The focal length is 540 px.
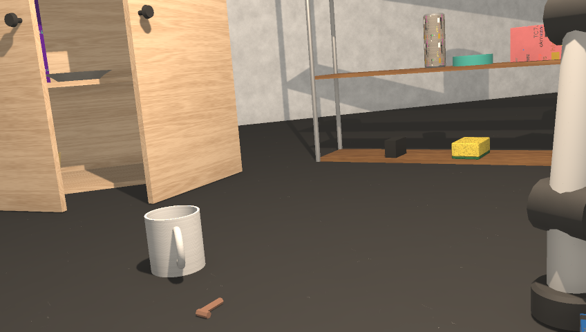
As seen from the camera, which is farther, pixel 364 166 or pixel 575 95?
pixel 364 166

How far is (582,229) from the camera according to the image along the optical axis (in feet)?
1.584

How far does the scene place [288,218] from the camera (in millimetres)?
966

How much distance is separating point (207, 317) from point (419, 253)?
31.3cm

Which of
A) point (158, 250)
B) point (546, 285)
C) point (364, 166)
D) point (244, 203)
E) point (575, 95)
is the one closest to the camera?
point (575, 95)

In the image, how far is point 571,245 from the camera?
505mm

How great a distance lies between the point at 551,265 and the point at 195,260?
0.444 m

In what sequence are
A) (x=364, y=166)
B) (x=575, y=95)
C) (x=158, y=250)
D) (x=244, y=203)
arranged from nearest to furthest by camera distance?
(x=575, y=95)
(x=158, y=250)
(x=244, y=203)
(x=364, y=166)

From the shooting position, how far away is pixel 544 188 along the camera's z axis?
521mm

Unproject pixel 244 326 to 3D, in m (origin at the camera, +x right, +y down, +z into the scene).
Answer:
(-0.052, 0.171, 0.574)

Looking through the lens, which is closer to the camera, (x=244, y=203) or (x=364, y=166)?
(x=244, y=203)

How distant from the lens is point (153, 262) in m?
0.738

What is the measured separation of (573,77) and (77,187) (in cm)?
117.3

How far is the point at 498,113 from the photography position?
2333 mm

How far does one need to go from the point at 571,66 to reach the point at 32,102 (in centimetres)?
100.3

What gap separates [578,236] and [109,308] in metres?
0.516

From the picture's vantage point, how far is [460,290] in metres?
0.619

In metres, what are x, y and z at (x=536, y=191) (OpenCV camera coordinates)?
(0.238, 0.025, 0.525)

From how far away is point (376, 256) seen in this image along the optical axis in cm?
74.6

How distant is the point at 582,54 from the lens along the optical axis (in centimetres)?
48.3

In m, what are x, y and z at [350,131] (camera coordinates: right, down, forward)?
(0.227, -0.135, 2.113)

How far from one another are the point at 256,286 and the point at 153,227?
0.537 ft
